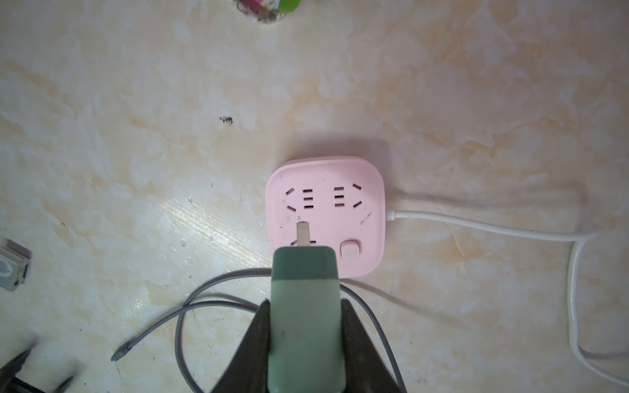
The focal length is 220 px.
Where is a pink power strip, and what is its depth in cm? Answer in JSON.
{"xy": [328, 191], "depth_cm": 17.3}
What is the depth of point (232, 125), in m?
0.195
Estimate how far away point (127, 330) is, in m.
0.252
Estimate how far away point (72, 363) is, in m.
0.268
